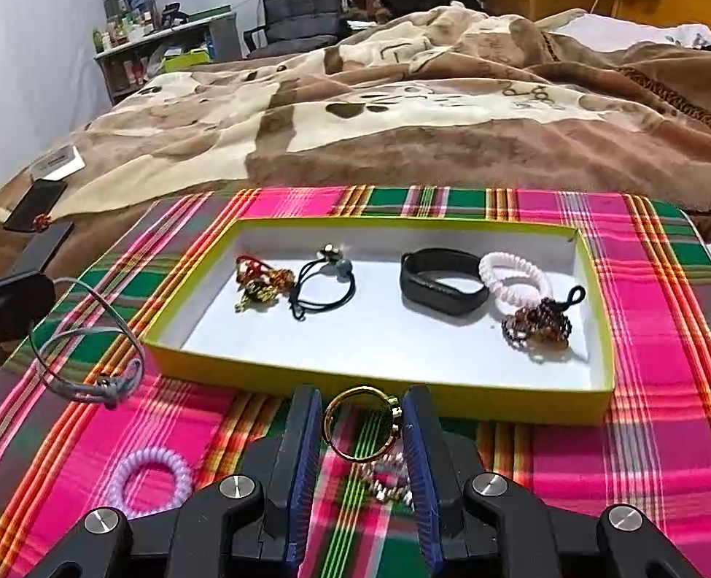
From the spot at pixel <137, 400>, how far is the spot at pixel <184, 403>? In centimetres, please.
3.8 centimeters
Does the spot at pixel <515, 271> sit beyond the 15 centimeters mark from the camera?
Yes
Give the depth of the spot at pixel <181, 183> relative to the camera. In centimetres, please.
69.0 centimeters
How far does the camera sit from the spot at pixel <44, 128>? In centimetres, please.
164.6 centimeters
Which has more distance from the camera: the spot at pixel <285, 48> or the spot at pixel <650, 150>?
The spot at pixel <285, 48>
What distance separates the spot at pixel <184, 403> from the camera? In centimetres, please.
26.5 centimeters
